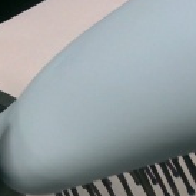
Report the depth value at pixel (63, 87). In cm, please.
about 8.2 cm
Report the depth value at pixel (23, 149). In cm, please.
about 8.5 cm
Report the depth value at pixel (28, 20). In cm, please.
about 46.3 cm
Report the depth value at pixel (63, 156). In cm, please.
about 7.7 cm
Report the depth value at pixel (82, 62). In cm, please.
about 8.1 cm
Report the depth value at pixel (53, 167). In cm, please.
about 7.9 cm
